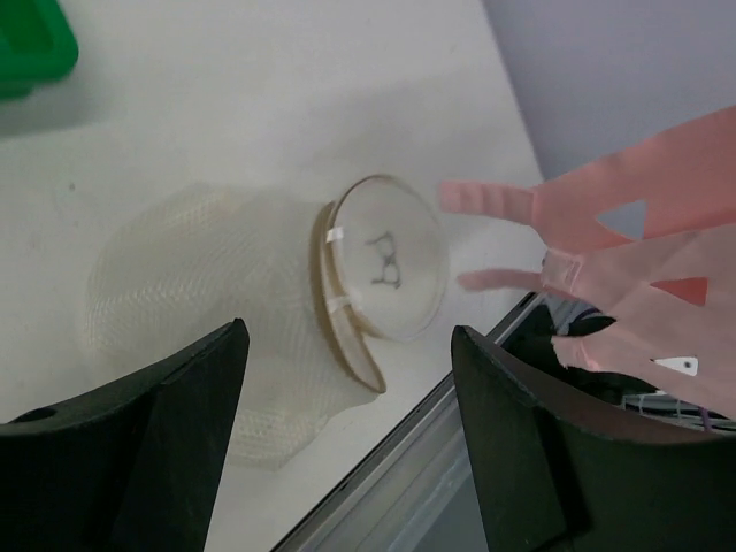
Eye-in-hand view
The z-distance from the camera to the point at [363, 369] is 40.3 centimetres.
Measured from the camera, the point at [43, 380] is 25.0 centimetres away.
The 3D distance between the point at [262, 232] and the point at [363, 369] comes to 15.0 centimetres.
